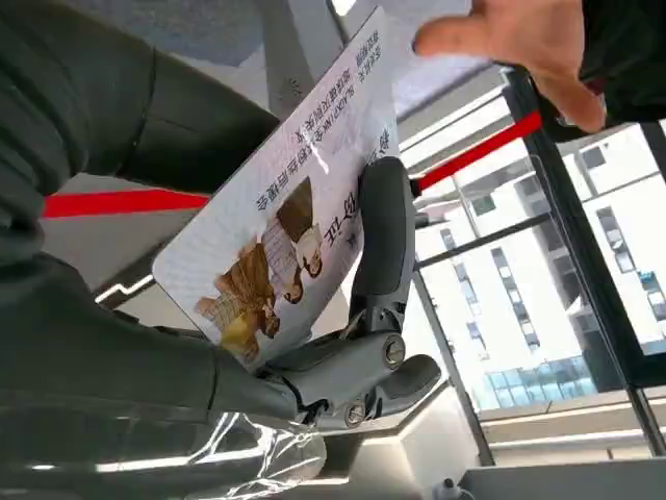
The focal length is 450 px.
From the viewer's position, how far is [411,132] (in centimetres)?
335.6

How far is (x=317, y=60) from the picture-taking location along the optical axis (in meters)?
1.344

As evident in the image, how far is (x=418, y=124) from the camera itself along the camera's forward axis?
331.3 centimetres

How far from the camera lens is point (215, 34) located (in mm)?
1751

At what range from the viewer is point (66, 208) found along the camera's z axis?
811mm

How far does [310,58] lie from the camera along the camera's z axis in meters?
1.318

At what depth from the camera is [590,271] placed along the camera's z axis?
2.897m
